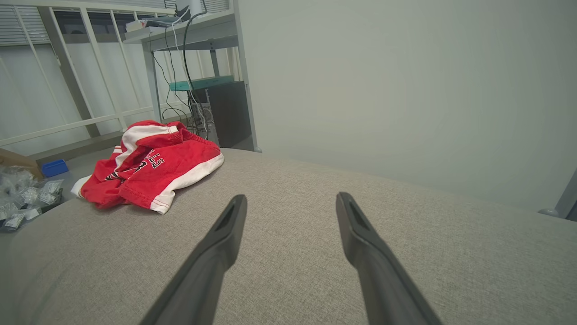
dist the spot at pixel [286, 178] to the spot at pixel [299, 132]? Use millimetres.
455mm
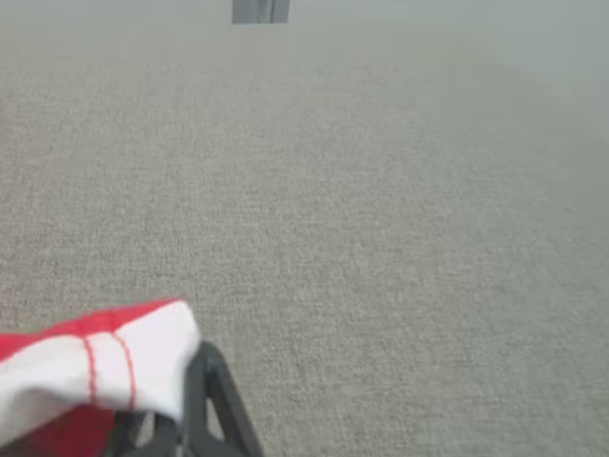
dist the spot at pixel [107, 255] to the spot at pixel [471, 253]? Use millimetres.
152mm
